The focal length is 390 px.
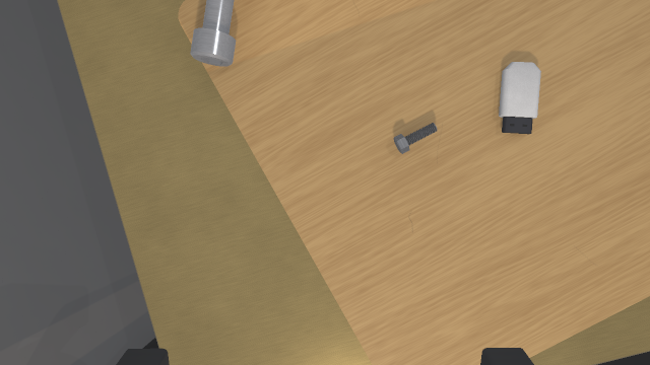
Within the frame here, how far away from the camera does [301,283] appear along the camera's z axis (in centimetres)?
30.9

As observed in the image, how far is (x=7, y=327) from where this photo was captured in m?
0.388

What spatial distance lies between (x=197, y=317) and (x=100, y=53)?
0.230 metres

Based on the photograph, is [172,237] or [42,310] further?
[42,310]

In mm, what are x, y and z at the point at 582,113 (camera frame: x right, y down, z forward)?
(195, -53, 293)

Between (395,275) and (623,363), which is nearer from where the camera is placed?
(395,275)

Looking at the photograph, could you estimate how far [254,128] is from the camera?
0.307 m

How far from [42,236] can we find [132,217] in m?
0.235

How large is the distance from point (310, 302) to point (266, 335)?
1.76 inches

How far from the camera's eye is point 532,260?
11.71 inches

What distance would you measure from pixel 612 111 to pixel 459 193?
0.129 m

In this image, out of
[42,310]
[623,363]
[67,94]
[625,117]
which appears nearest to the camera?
[625,117]

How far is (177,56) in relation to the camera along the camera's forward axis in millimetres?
311

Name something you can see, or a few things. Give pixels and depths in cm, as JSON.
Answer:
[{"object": "bolt", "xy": [413, 137], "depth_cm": 29.1}, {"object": "plug", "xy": [519, 96], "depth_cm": 28.5}]

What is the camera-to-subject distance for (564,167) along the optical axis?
294 millimetres

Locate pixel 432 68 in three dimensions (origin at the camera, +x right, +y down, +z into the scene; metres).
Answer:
(0.083, -0.088, 0.298)

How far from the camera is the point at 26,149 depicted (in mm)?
476

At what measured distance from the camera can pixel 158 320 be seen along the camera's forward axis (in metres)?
0.317
